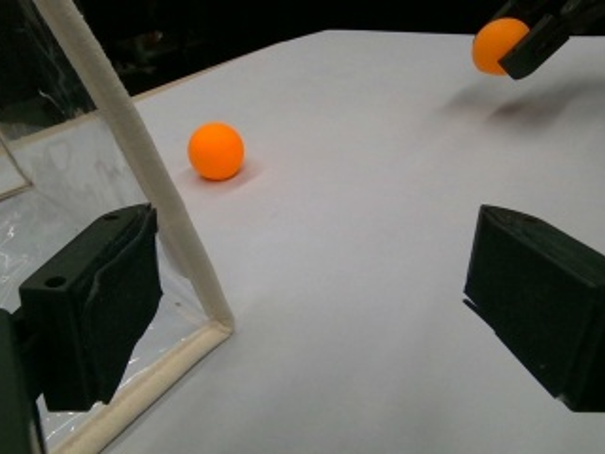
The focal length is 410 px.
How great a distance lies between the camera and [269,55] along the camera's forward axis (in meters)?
0.589

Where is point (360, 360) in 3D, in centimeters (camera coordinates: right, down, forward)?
(2.3, 5.3, 16.5)

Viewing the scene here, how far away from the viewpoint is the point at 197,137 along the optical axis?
28.2cm

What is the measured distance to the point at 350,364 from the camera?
0.164 metres

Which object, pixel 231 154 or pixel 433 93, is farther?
pixel 433 93

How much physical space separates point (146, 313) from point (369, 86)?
0.400 metres

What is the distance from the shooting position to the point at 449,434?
0.456 feet

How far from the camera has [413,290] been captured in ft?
0.637

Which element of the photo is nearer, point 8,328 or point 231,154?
point 8,328

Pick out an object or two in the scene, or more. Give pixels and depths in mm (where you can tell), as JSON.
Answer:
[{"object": "bench", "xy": [377, 218], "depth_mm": 243}, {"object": "clear box", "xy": [159, 199]}]

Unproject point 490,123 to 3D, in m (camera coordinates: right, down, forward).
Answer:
(0.151, -0.083, 0.336)

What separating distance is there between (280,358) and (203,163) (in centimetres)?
16.2

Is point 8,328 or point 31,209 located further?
point 31,209

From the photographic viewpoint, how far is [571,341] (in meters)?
0.071

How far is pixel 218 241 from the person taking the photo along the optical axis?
238 millimetres

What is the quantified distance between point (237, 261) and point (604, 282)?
0.577ft

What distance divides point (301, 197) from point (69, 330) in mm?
208

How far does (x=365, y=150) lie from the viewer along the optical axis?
1.036 ft
